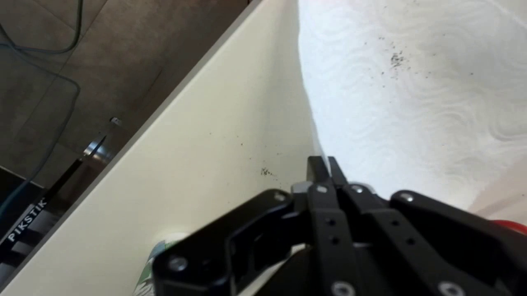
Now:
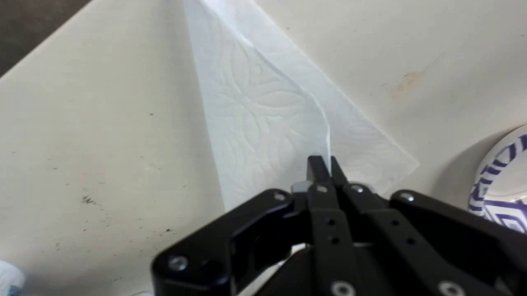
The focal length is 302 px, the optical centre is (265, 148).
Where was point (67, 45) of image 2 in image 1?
[263, 24]
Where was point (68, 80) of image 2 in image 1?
[260, 58]
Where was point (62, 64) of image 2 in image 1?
[257, 43]
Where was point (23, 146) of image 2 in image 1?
[218, 128]
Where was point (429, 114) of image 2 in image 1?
out of view
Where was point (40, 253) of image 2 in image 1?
hidden
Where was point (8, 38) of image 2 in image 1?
[103, 60]
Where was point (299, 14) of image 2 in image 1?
out of view
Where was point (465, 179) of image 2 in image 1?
out of view
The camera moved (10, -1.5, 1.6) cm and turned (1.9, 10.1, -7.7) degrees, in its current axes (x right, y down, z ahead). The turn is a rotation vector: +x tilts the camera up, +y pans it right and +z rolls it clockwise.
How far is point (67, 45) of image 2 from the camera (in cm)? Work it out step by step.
Match in image 1: (263, 24)
Lens distortion: small
With the camera's turn undone = (263, 24) rotated by (-1.9, -10.1, 7.7) degrees = (226, 31)
Shift in x = 226 − 67 = 159 px
Pixels from centre = 226 − 265 = -39 px
Depth = (focal length × move right − pixels from centre × move ahead) ÷ shift = (302 × 10 − (-39) × 1.6) ÷ 159 = (3020 − (-62.4)) ÷ 159 = 3082.4 ÷ 159 = 19.4 cm
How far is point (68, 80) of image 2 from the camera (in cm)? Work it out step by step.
Match in image 1: (260, 58)
Lens distortion: small
With the camera's turn undone = (260, 58) rotated by (-1.9, -10.1, 7.7) degrees = (218, 64)
Shift in x = 218 − 68 = 150 px
Pixels from centre = 218 − 265 = -47 px
Depth = (focal length × move right − pixels from centre × move ahead) ÷ shift = (302 × 10 − (-47) × 1.6) ÷ 150 = (3020 − (-75.2)) ÷ 150 = 3095.2 ÷ 150 = 20.6 cm
